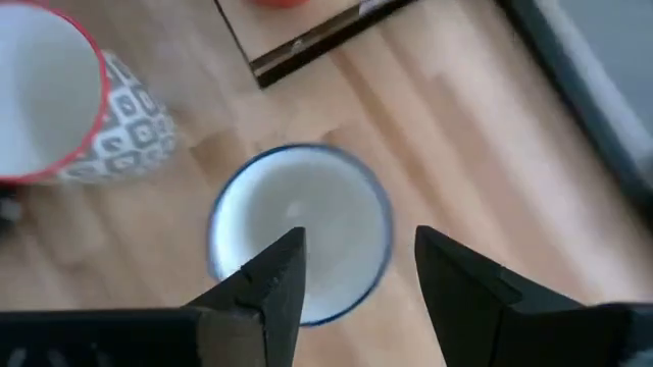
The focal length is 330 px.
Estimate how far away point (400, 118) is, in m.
0.264
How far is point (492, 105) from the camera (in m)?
0.268
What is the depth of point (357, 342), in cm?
25.2
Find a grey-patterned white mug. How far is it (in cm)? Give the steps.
Position in the image: (87, 127)
Endpoints: (87, 34), (87, 181)
Span in the image = 181 - 34 = 147 px
Actual span: about 7.4 cm
Depth = focal length * actual span / span in the image = 330 * 7.4 / 147 = 16.6 cm
